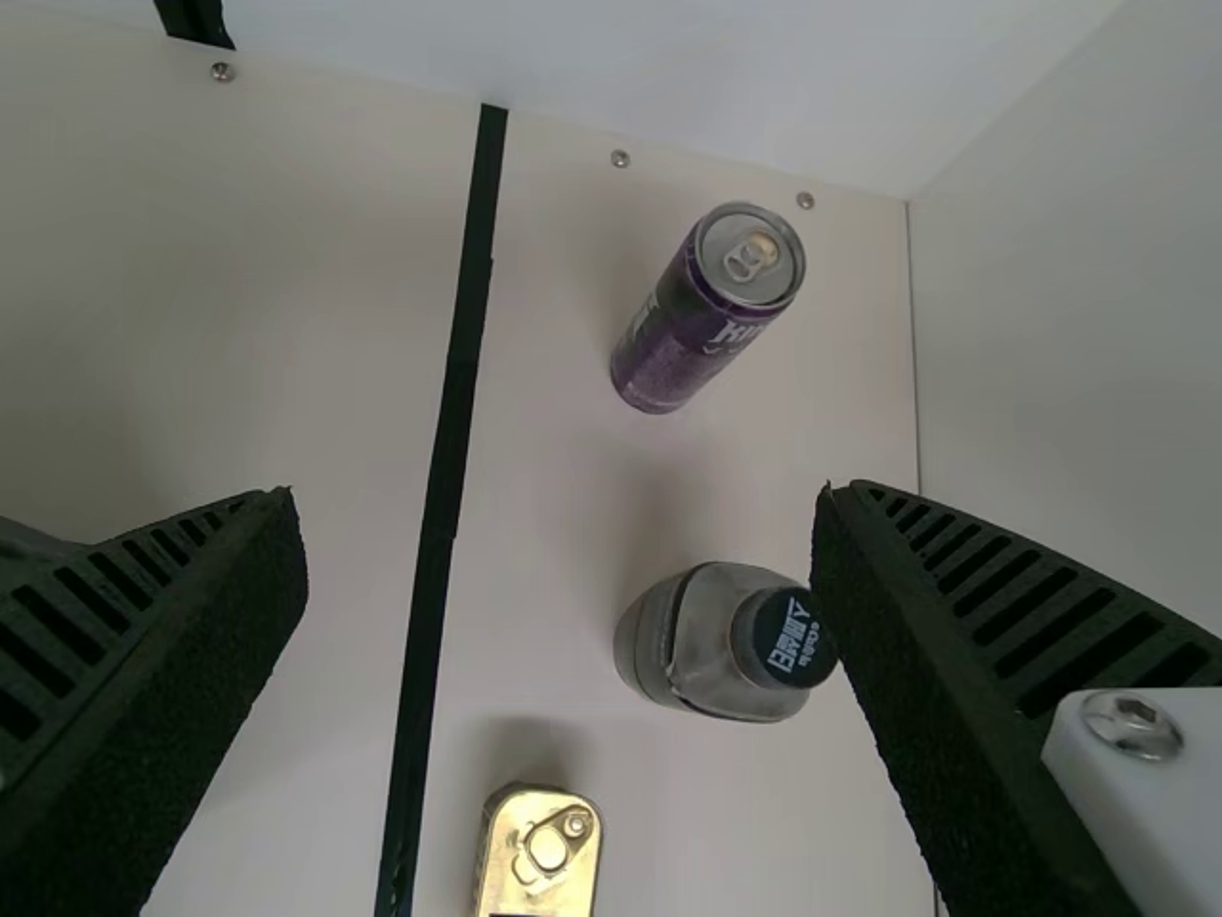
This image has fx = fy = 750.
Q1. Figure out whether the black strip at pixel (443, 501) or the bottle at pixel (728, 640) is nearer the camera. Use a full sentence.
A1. When the bottle at pixel (728, 640) and the black strip at pixel (443, 501) are compared by distance to the camera, the closer is the bottle.

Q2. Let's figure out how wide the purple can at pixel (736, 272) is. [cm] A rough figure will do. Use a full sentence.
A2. The purple can at pixel (736, 272) is roughly 5 centimetres across.

